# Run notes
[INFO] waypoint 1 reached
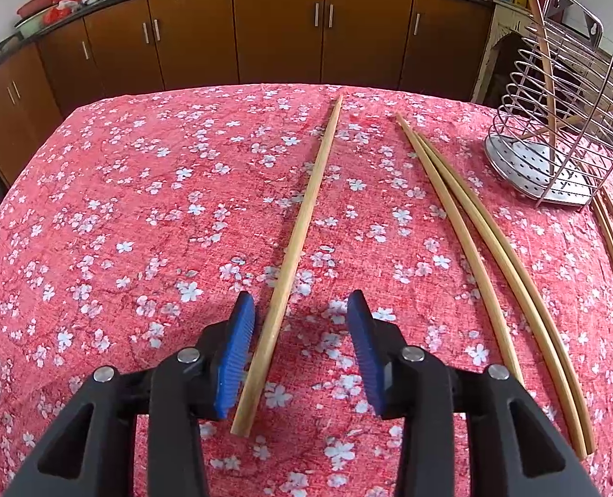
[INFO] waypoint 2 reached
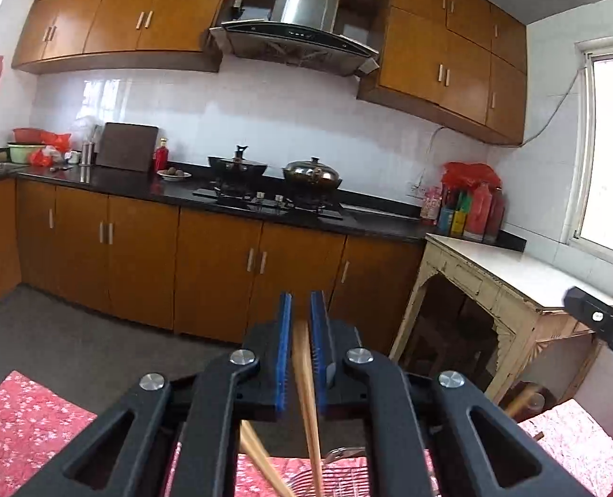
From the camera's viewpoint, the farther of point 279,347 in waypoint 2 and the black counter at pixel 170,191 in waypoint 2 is the black counter at pixel 170,191 in waypoint 2.
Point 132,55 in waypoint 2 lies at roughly 1129 mm from the camera.
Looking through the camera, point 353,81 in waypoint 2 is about 1585 mm away.
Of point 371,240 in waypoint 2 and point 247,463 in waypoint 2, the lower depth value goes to point 247,463 in waypoint 2.
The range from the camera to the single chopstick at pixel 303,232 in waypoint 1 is 150 mm.
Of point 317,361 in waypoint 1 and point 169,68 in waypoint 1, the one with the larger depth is point 169,68 in waypoint 1.
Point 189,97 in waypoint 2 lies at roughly 1506 mm from the camera.
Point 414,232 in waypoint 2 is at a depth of 1437 mm.
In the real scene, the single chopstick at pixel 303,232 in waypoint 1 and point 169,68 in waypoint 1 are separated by 1347 mm, point to point.
